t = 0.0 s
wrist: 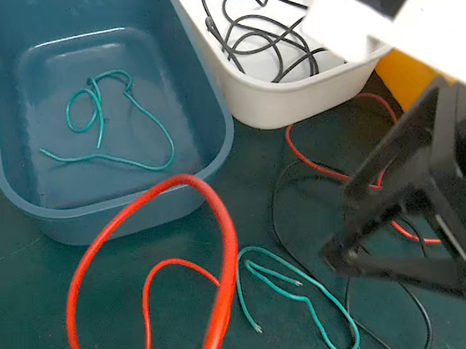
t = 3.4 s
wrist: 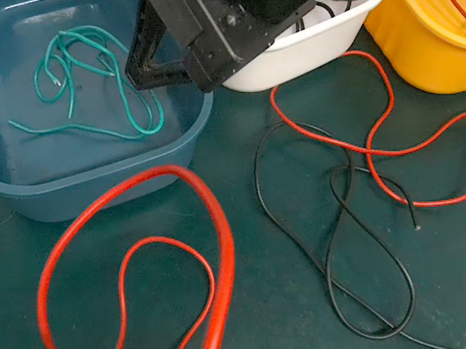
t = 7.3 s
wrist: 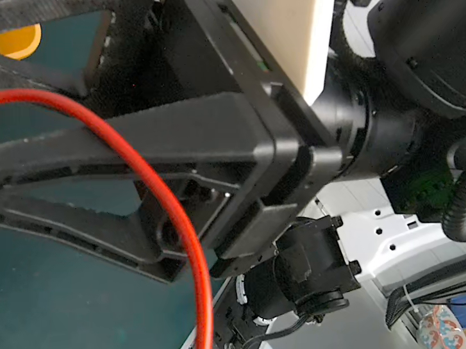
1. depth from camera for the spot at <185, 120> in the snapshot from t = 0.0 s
0.382 meters.
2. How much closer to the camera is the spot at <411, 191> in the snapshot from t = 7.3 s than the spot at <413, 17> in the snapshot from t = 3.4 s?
0.121 meters.
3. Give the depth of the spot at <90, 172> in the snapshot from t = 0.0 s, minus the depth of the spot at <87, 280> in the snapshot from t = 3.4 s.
0.066 meters.
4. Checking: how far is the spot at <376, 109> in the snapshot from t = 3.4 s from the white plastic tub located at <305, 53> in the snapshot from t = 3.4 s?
0.082 meters.
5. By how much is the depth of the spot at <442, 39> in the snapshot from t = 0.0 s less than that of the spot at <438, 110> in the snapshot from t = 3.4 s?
0.220 meters.
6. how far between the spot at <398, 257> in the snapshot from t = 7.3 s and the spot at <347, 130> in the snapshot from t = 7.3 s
0.275 meters.
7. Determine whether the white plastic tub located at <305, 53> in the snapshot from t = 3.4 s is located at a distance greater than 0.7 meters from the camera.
No.
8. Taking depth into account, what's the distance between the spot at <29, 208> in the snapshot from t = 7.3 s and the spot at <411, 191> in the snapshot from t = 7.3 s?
0.187 meters.
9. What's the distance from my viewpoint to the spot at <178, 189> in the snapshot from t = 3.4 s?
0.319 meters.
